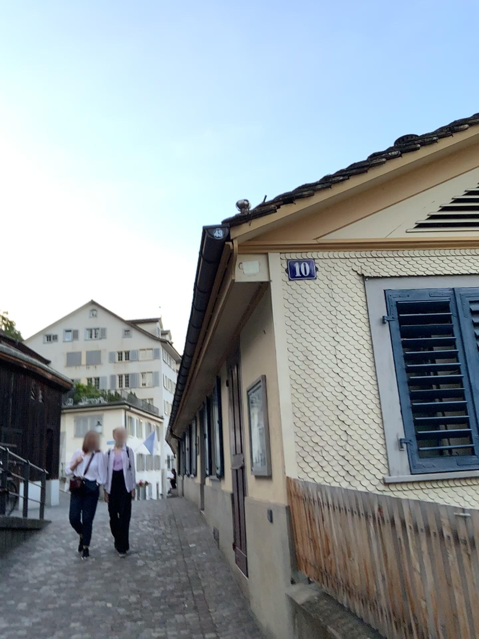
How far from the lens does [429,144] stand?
3.96 meters

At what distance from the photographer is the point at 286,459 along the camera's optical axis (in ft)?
11.3

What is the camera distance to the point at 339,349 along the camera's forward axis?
370cm

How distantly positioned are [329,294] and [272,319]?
46 cm

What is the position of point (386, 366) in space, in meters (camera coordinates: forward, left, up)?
(3.67, -1.02, -0.37)

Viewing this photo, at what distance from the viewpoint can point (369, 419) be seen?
3566mm

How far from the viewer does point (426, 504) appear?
1.75 m

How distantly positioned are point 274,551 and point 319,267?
1.96 m

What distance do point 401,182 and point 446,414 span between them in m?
1.77

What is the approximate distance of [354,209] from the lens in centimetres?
402

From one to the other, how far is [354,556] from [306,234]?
2.29 meters

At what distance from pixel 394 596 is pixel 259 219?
2492 mm

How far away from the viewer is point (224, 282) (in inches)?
165

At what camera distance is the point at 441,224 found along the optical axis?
13.1 feet

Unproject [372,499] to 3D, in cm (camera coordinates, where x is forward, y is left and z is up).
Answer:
(211, -53, -74)

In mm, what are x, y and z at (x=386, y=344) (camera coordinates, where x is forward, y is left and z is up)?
(3711, -1033, -221)

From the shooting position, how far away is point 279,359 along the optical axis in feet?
11.8
